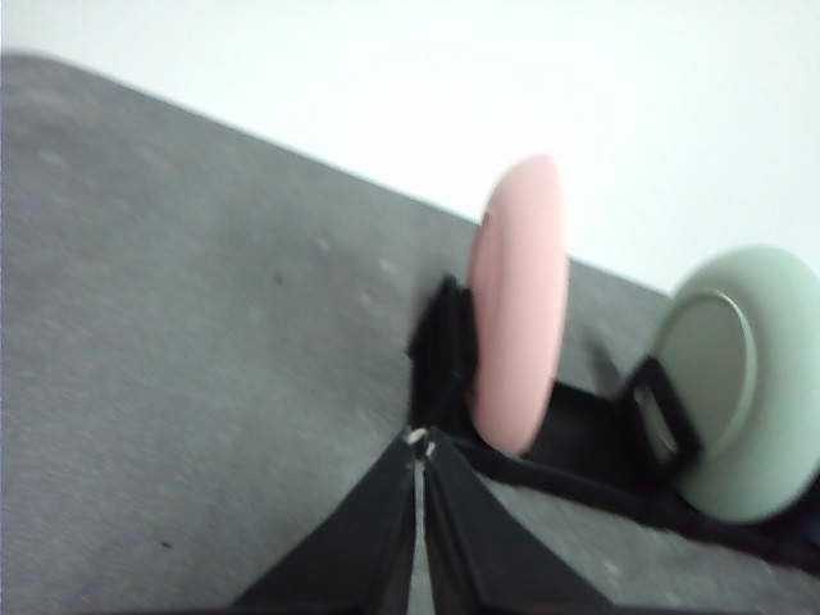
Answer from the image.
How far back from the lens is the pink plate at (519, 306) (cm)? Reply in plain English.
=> I'd say 32.0cm.
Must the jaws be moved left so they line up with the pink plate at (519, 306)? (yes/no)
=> No.
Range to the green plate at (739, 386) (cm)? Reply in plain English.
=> Roughly 36.7cm from the viewpoint.
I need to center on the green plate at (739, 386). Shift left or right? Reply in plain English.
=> I'm going with right.
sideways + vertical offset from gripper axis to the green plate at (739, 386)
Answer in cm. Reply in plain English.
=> Move 19.9cm right and 10.3cm down.
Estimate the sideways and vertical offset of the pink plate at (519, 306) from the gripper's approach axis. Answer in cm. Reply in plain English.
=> Move the gripper 5.4cm right and 4.1cm down.
